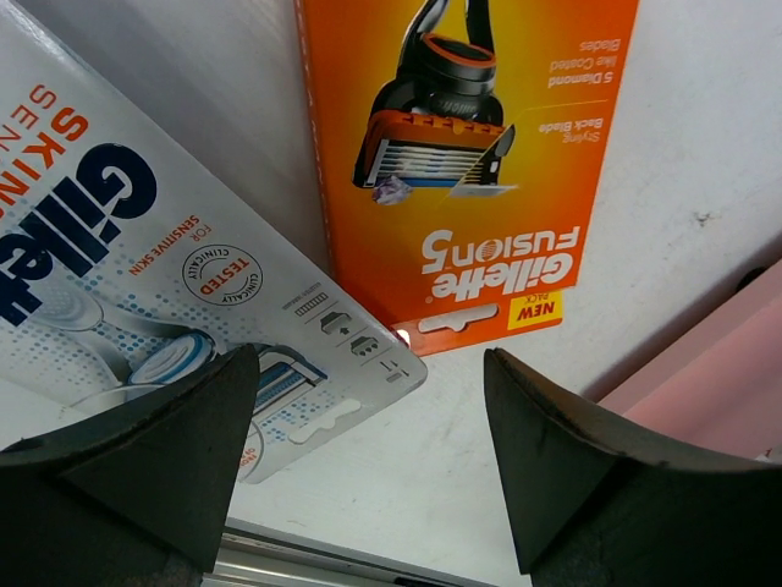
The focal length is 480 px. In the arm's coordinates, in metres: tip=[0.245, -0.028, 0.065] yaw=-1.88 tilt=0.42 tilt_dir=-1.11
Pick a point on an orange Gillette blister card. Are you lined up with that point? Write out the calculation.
Orange Gillette blister card: at (462, 115)
Where the gripper would land: (356, 315)
Gap right in the image ≈ 0.037 m
Gap up in the image ≈ 0.063 m
Image right, in the arm's axes = (cos(yaw), sin(yaw)) = (cos(-1.88), sin(-1.88)) = (-0.304, -0.953)
Image up, in the arm's axes = (-sin(yaw), cos(yaw)) = (0.953, -0.304)
Move = gap right × image right + gap up × image up = 0.037 × (-0.304, -0.953) + 0.063 × (0.953, -0.304) = (0.049, -0.054) m
Goal = tip + move = (0.245, -0.028) + (0.049, -0.054) = (0.294, -0.082) m
Length of the move = √(0.049² + (-0.054)²) = 0.073 m
Lined up (within 0.02 m)? 0.073 ≥ 0.02, so no
